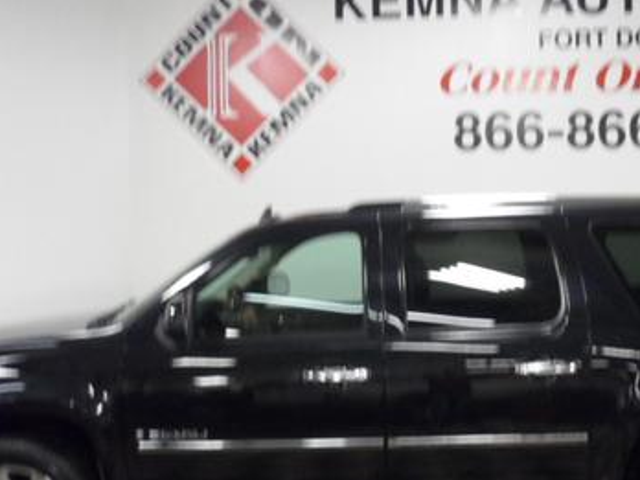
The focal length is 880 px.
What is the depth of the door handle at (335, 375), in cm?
413.7
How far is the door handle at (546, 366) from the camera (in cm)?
414.1
